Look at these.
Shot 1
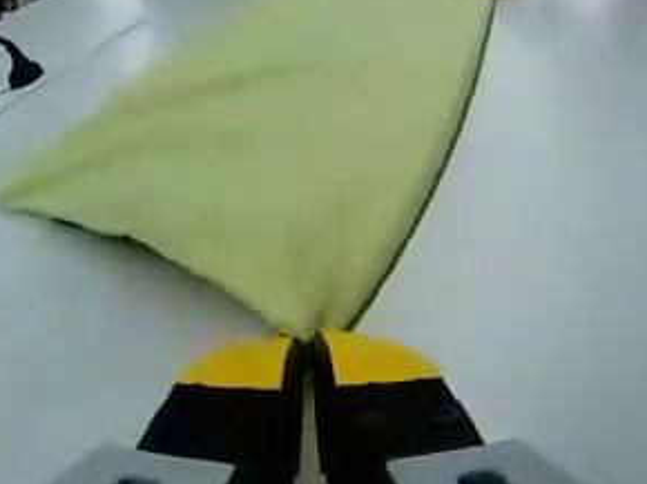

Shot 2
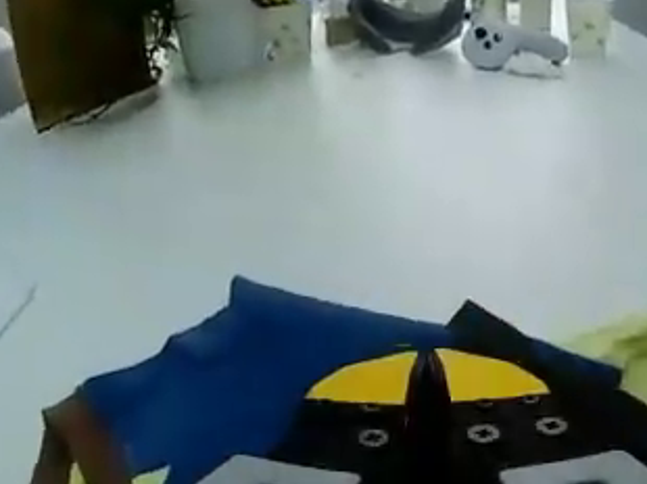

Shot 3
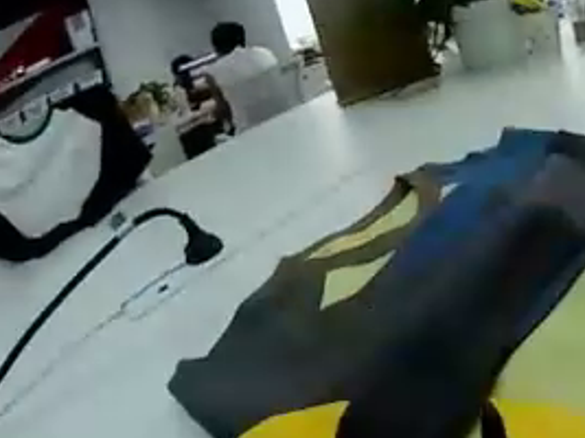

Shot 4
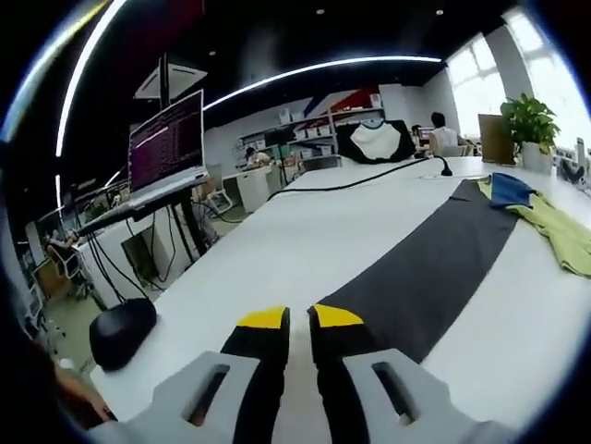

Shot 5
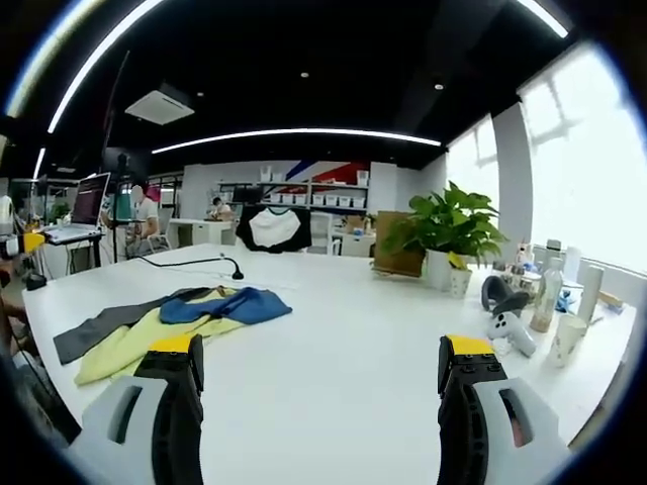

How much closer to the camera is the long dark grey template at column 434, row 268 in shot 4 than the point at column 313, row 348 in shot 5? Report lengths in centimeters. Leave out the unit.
16.8
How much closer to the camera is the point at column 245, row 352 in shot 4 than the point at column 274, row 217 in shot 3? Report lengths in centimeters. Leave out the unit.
37.2
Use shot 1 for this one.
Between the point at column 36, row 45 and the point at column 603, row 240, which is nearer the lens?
point at column 603, row 240
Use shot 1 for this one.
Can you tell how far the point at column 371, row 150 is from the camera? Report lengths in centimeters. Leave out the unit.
19.0
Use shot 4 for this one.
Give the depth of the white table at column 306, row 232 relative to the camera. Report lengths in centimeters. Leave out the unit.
27.9
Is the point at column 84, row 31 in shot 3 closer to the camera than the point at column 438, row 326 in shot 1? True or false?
false
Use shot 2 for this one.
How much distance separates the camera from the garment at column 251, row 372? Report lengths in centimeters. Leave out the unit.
15.9
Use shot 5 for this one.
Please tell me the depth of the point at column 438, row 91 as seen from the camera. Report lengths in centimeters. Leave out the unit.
192.9
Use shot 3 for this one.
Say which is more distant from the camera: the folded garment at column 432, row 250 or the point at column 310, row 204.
point at column 310, row 204
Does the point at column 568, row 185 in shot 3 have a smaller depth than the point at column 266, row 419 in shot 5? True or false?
false
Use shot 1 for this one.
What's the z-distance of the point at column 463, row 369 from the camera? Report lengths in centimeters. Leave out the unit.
12.4
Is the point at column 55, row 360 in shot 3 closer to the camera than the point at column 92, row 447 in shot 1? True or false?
false
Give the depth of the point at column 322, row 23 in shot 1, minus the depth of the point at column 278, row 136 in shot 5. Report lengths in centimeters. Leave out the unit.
-419.1
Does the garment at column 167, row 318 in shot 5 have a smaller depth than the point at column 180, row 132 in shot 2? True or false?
true
